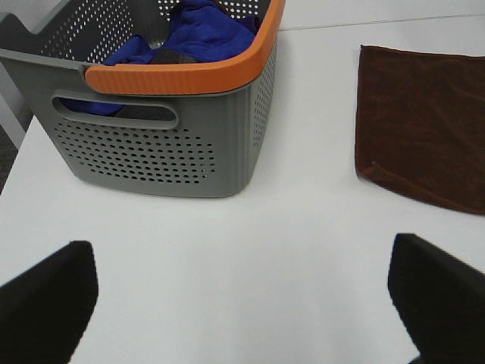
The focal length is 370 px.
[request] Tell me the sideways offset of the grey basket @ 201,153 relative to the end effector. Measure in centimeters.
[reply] left by 3.7 cm
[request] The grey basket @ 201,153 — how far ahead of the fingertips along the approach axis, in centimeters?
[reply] 26.0 cm
